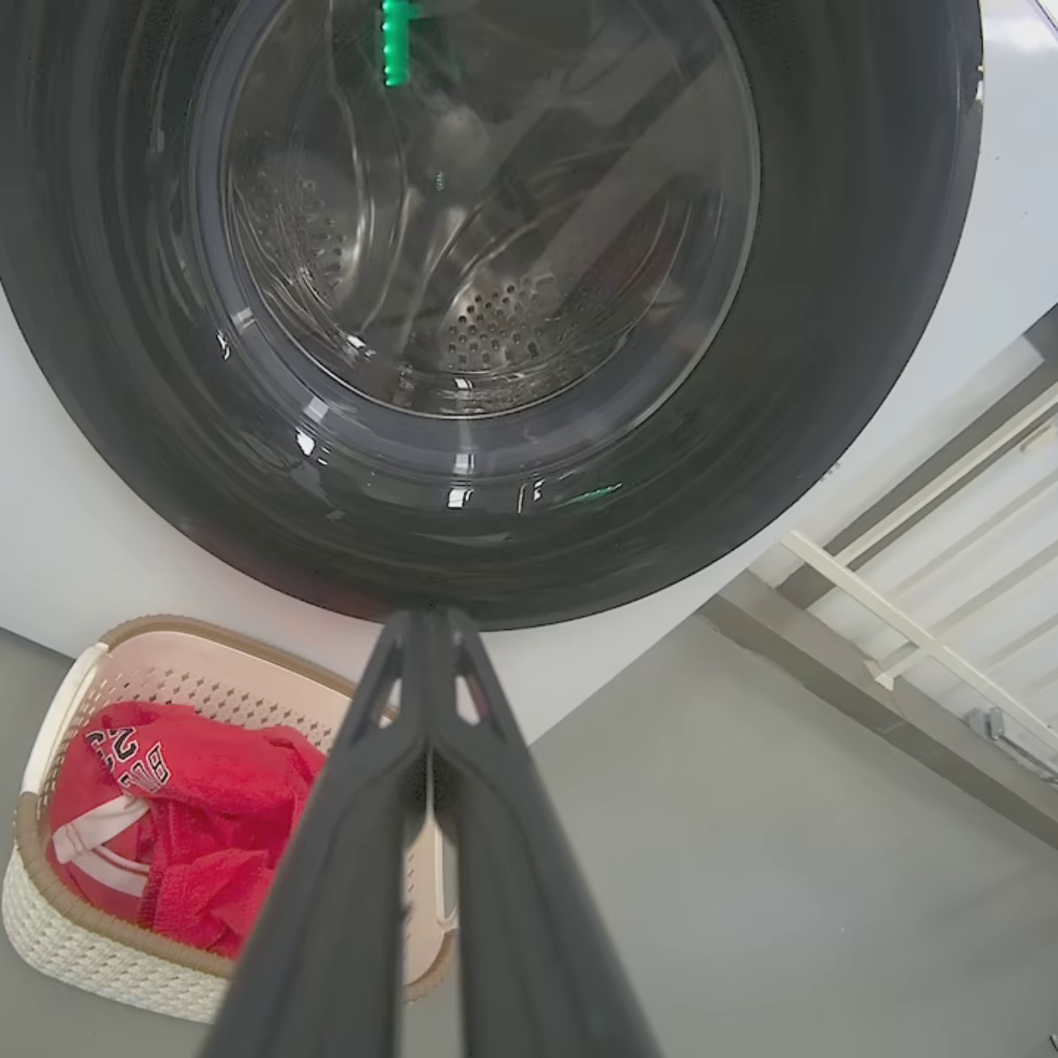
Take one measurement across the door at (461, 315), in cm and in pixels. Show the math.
Real span ~ 48.2 cm
Edges: (15, 315), (929, 315)
Span in pixels = 929 - 15 = 914 px
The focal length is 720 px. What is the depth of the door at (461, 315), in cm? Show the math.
Depth = focal length * real span / span in pixels = 720 * 48.2 / 914 = 38.0 cm
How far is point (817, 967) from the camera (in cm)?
97.4
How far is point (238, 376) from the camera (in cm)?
43.7
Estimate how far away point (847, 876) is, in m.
1.204
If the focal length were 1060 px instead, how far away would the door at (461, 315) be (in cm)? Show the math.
Depth = focal length * real span / span in pixels = 1060 * 48.2 / 914 = 55.9 cm
